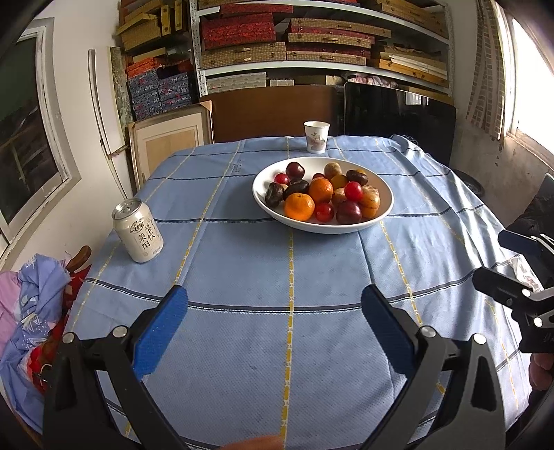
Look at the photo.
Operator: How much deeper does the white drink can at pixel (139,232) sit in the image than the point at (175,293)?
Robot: Depth difference is 16.8 cm.
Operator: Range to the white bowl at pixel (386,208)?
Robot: Maybe 31.3 cm.
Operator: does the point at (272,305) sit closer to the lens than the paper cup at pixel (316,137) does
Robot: yes
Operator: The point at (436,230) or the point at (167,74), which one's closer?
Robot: It's the point at (436,230).
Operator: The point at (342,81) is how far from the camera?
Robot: Its depth is about 119.5 cm.
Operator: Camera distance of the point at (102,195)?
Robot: Roughly 106.3 cm from the viewpoint.
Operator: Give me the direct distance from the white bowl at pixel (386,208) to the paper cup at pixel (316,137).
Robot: ~32.6 cm
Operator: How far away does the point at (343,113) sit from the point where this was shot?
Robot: 121.5 cm.
